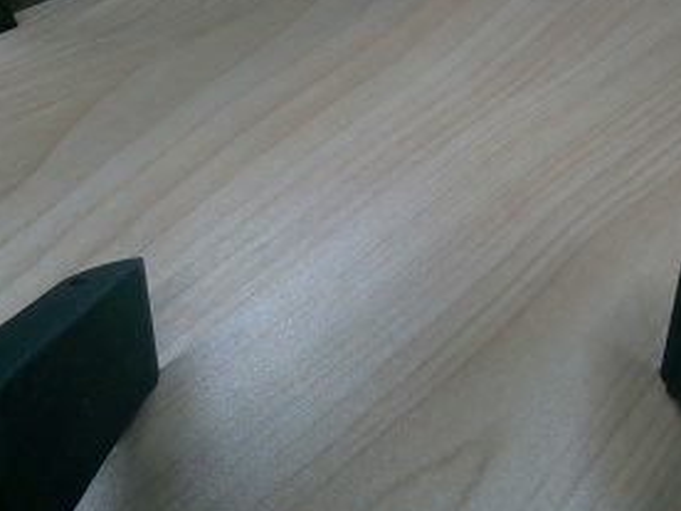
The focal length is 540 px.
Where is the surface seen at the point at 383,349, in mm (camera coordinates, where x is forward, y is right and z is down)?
(86, 7, 15)

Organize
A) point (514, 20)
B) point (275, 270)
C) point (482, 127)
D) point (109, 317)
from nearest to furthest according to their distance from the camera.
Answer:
1. point (109, 317)
2. point (275, 270)
3. point (482, 127)
4. point (514, 20)

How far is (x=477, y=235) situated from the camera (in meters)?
0.10

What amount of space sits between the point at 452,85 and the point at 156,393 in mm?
92

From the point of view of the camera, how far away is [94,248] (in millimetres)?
100

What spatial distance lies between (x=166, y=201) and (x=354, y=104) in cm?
4.7

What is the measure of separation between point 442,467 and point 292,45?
0.11 metres

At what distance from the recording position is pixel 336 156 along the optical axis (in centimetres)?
11.2

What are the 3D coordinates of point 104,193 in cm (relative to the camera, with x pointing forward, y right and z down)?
(10.8, -4.7, -1.2)

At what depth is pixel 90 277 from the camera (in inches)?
2.83

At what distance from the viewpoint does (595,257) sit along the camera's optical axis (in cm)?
9.5

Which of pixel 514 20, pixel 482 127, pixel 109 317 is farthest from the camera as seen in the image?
pixel 514 20

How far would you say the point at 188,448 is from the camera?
0.257 ft

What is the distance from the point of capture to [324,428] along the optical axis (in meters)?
0.08

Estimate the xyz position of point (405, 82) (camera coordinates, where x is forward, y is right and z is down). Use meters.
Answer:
(0.125, 0.016, -0.041)

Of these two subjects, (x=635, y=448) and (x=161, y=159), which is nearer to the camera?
(x=635, y=448)

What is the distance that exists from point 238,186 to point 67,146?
4.0cm

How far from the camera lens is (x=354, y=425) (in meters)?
0.08

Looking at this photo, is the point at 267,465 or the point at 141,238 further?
the point at 141,238

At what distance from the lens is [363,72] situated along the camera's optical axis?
12.8 cm

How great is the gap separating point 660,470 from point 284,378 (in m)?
0.06

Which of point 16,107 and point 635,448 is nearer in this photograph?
point 635,448

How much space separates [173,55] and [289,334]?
0.09 metres
